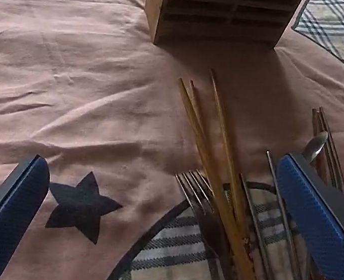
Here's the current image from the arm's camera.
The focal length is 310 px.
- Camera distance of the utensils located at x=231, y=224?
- About 20.2 centimeters
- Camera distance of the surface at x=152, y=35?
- About 27.8 centimeters
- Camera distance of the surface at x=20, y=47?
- About 23.3 centimeters
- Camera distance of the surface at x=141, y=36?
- About 27.9 centimeters
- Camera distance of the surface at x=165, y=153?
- About 22.0 centimeters
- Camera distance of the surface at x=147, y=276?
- About 17.6 centimeters
